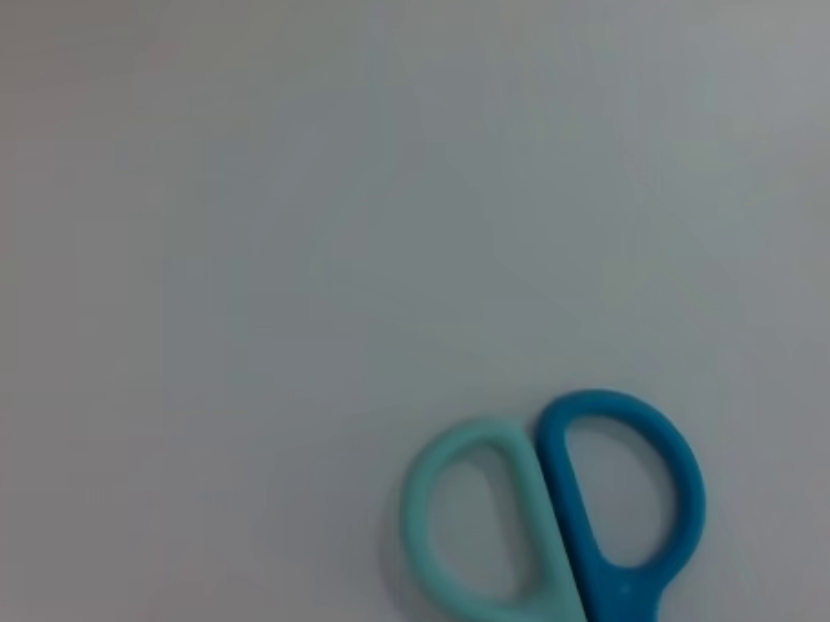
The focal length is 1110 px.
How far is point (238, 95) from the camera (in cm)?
21.1
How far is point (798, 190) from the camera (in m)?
0.21
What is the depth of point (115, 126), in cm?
20.8
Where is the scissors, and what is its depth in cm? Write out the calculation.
Location: (590, 606)
Opposite edges: (402, 528), (701, 528)
Apparent span = 701 − 402 = 299 px
Real span ≈ 5.2 cm
Distance from the camera = focal length × real span ÷ apparent span = 1110 × 5.2 ÷ 299 = 19.3 cm
